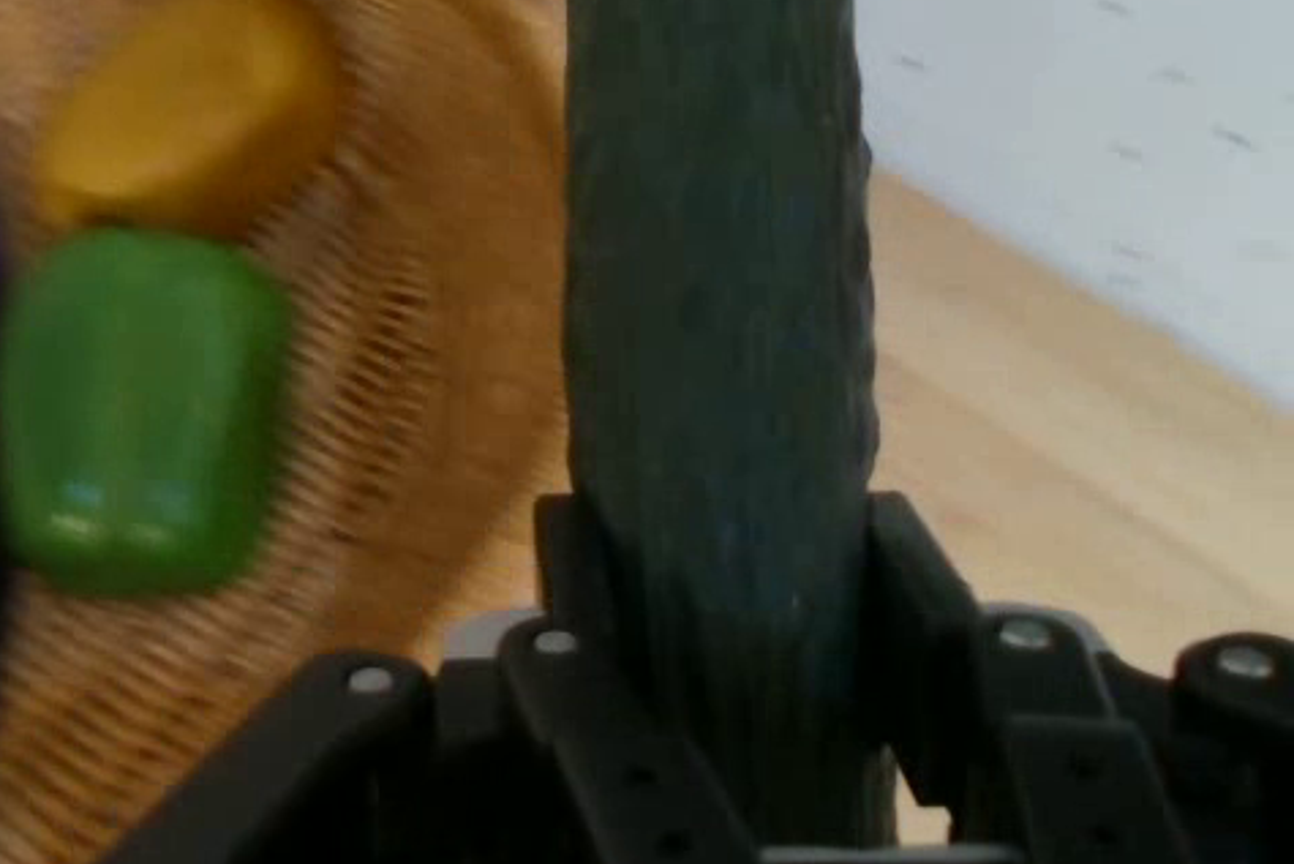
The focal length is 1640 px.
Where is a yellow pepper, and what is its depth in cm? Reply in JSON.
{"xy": [192, 102], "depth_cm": 40.2}
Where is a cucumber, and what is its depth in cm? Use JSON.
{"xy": [709, 143], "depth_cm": 15.1}
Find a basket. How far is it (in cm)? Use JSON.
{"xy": [450, 61], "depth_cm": 41.2}
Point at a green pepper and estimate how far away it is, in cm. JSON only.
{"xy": [137, 412], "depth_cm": 36.4}
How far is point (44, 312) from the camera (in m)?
0.379
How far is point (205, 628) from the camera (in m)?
0.400
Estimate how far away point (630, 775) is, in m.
0.112
